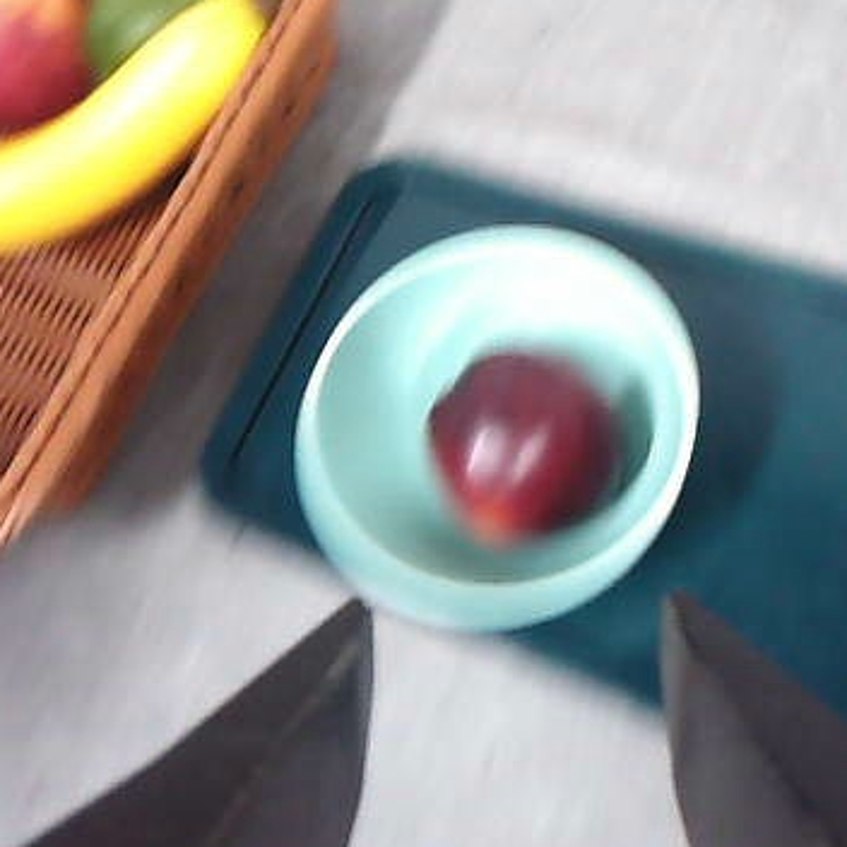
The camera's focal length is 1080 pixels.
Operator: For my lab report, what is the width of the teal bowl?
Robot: About 119 mm
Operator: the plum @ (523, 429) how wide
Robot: About 55 mm
